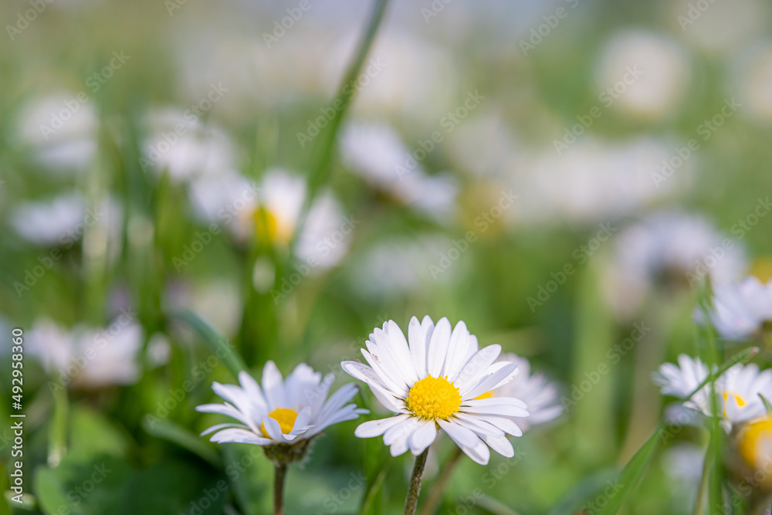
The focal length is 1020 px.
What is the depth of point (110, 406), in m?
0.20
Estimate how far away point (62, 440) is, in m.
0.17
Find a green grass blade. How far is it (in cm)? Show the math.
Position in the image: (214, 341)
Endpoints: (174, 311), (247, 371)
Span in pixels = √((247 − 174)² + (371 − 311)²) = 94 px
Real span ≈ 1.5 cm
Distance from the camera = focal length × real span / span in pixels = 1020 × 1.5 / 94 = 16.3 cm
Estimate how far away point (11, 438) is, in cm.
18.0
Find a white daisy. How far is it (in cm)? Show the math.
Position in the image: (437, 389)
Endpoints: (363, 354), (522, 432)
Span in pixels = √((522 − 363)² + (432 − 354)²) = 177 px
Real span ≈ 2.4 cm
Distance from the camera = focal length × real span / span in pixels = 1020 × 2.4 / 177 = 13.8 cm
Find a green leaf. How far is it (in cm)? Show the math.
Position in the image: (181, 438)
Endpoints: (143, 419), (221, 460)
Span in pixels = √((221 − 143)² + (460 − 419)²) = 88 px
Real span ≈ 1.4 cm
Distance from the camera = focal length × real span / span in pixels = 1020 × 1.4 / 88 = 16.2 cm
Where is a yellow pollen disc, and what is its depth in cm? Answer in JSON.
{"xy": [433, 398], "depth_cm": 13.5}
